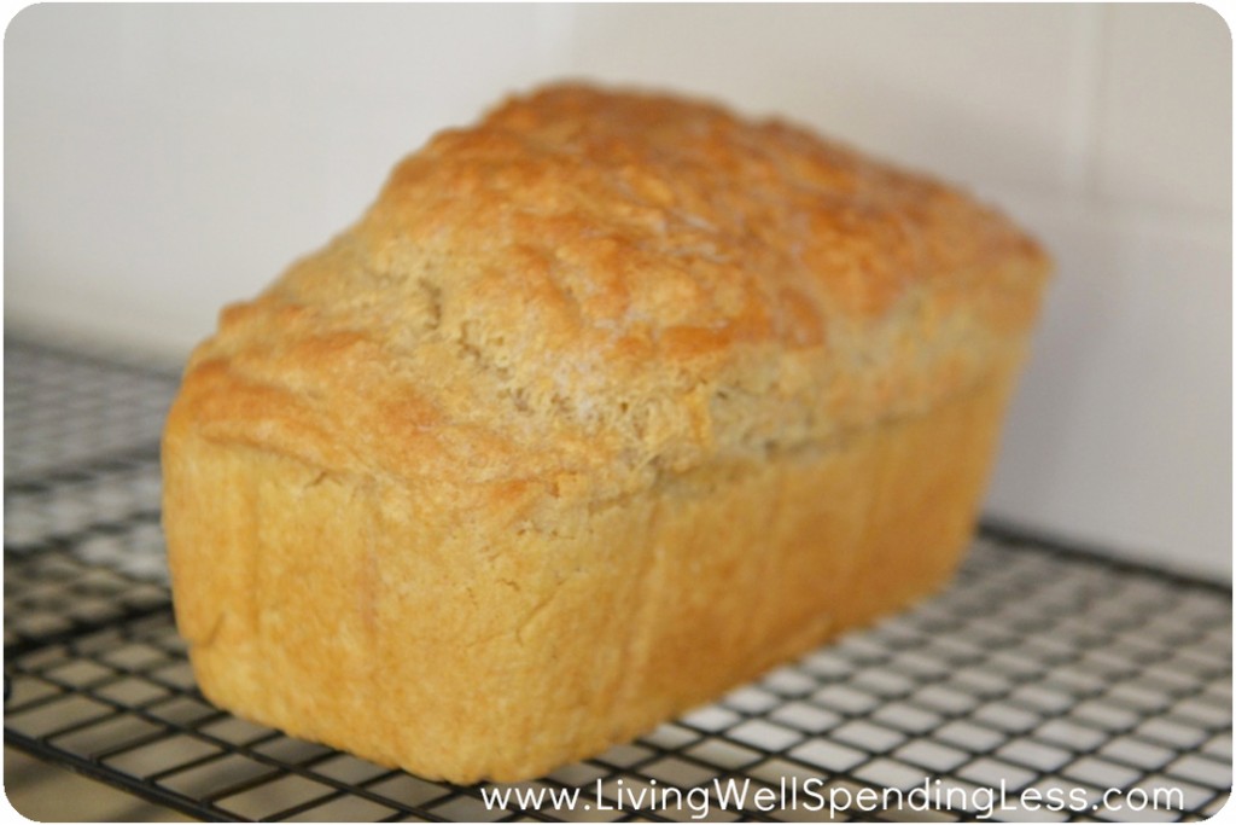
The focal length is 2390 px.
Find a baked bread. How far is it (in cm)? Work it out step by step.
Pixel: (583, 431)
Edge pixels: (175, 599), (1035, 247)
Span in the image = √((1035 − 175)² + (599 − 247)²) = 929 px
Real span ≈ 22.5 cm
Depth = focal length × real span ÷ span in the image = 2390 × 22.5 ÷ 929 = 57.9 cm
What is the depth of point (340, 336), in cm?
56.2
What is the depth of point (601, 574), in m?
0.565
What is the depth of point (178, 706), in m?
0.605
